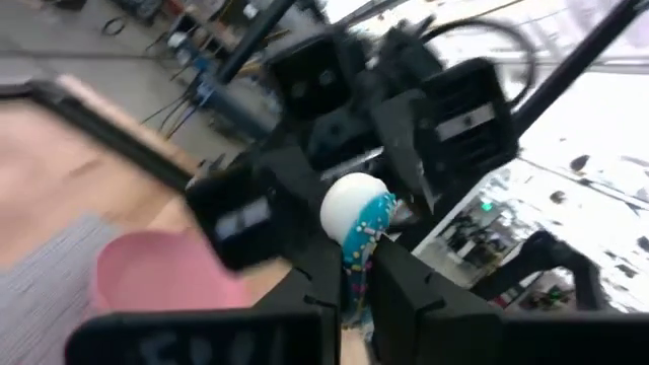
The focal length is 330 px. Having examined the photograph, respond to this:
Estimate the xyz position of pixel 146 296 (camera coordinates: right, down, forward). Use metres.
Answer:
(-0.215, 0.131, 0.387)

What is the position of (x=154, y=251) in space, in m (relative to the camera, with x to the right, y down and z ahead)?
(-0.234, 0.089, 0.442)

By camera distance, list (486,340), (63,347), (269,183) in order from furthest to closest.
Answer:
(63,347)
(269,183)
(486,340)

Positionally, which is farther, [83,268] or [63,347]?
[83,268]

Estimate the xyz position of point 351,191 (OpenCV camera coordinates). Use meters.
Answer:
(0.007, 0.001, 0.097)

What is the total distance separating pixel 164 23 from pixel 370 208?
4646 mm

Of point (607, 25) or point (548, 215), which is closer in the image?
point (607, 25)

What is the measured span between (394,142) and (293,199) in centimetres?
5.7

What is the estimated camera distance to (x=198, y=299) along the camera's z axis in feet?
1.437

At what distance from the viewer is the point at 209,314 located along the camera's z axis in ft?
0.116

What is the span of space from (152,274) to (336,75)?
36.8 cm

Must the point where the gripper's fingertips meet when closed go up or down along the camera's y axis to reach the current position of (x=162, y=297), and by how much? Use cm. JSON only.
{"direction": "down", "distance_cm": 11.8}

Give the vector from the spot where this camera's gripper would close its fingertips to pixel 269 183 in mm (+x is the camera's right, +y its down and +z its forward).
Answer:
(-39, -21, 56)

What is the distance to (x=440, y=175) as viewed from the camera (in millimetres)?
187

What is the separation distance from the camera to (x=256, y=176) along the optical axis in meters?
0.168

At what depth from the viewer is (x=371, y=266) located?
9.4 cm

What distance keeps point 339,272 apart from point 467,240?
14.008 ft

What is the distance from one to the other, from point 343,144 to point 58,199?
0.447m

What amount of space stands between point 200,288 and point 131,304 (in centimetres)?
10.2

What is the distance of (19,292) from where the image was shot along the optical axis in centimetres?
30.8

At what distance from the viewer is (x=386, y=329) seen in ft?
0.277

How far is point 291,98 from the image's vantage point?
0.187 m

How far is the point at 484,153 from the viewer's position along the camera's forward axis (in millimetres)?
181

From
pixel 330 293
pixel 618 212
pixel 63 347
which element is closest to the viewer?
pixel 330 293

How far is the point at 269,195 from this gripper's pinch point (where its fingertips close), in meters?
0.072

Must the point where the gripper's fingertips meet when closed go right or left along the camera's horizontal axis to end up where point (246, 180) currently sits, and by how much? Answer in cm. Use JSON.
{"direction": "left", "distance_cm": 5.1}

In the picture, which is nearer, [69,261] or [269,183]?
[269,183]
